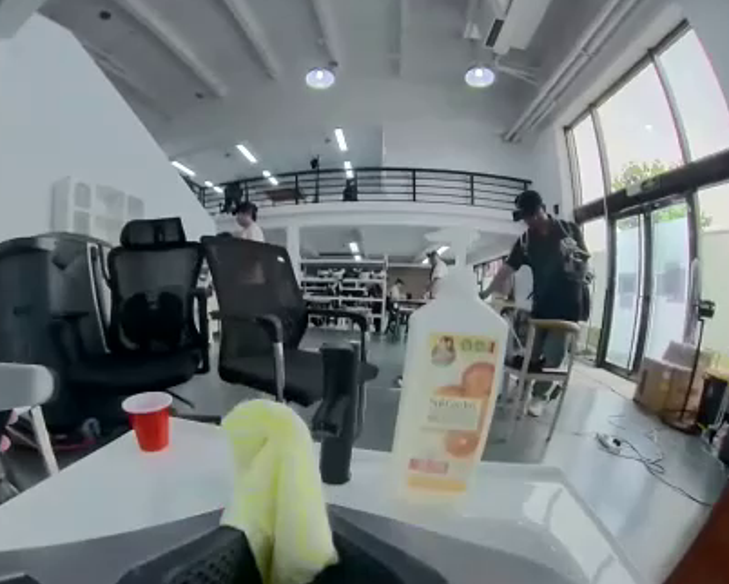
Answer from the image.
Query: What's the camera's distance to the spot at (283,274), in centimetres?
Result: 128.3 cm
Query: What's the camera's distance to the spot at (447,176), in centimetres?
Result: 588.9 cm
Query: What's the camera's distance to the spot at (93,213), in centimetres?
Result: 177.9 cm
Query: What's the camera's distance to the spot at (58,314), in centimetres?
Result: 69.4 cm
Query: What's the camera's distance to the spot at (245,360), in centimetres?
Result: 96.6 cm
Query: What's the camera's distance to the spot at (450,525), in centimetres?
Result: 23.2 cm
